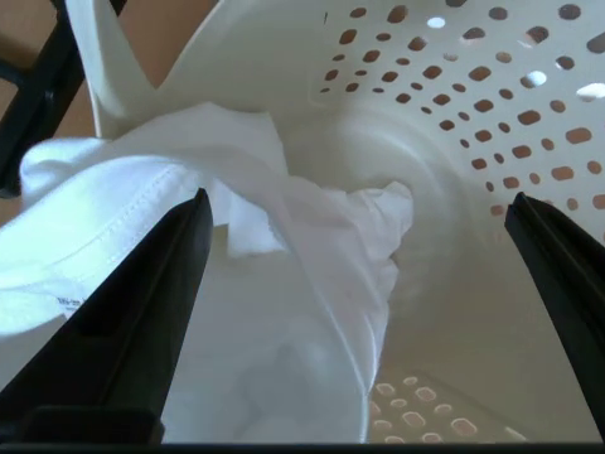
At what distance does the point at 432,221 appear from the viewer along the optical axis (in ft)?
1.763

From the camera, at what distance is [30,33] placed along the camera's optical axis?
470 millimetres

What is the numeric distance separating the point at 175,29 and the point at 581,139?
18.25 inches

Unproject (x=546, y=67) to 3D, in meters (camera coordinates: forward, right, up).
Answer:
(0.323, 0.204, 0.133)

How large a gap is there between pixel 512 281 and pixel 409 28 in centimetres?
29.5

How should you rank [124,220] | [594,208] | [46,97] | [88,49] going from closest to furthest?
[88,49] < [124,220] < [594,208] < [46,97]

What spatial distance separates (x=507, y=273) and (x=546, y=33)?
263mm

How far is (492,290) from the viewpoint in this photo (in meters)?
0.458

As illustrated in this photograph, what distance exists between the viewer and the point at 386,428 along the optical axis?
0.376 metres

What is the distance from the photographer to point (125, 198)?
0.160 meters

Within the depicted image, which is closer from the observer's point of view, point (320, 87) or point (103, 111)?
point (103, 111)

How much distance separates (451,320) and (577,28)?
0.317 m

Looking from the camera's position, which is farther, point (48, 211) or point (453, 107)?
point (453, 107)

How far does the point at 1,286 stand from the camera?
6.87 inches

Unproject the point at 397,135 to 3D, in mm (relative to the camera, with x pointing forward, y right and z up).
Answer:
(513, 123, 117)

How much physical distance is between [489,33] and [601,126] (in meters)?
0.128

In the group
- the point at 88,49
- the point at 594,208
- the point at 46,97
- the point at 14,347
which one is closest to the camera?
the point at 88,49

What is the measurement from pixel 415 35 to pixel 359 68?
0.235 ft

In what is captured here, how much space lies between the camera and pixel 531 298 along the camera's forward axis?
0.411 meters

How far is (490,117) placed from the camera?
1.358ft

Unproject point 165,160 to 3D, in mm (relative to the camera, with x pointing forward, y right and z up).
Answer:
(158, -52, 25)

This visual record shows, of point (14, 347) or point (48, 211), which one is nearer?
point (48, 211)

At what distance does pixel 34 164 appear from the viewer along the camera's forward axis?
0.498 feet
